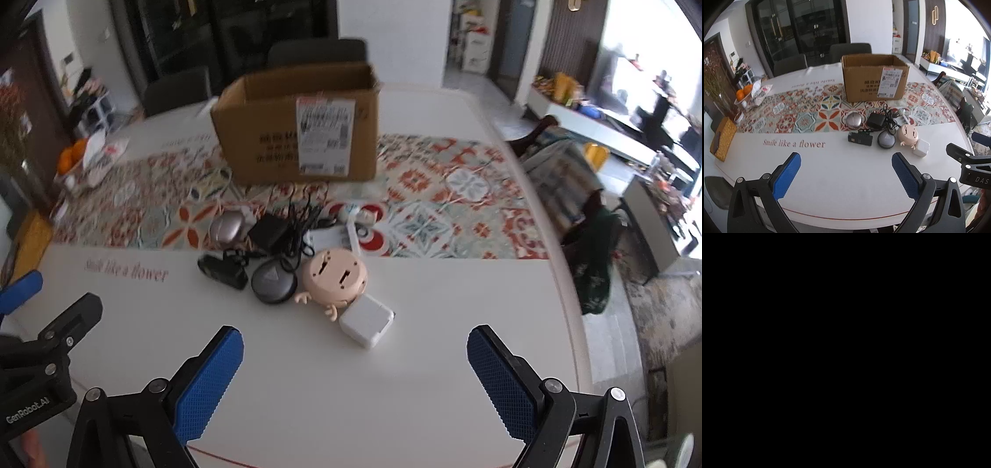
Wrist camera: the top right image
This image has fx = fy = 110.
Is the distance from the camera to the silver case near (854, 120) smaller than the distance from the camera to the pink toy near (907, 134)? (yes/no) no
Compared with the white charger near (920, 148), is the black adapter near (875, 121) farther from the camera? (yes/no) yes
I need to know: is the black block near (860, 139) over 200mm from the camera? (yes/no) yes
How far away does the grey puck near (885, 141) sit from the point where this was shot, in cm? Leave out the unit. 28.3
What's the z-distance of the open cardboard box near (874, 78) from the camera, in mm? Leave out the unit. 337
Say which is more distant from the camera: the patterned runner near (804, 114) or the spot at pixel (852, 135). patterned runner near (804, 114)
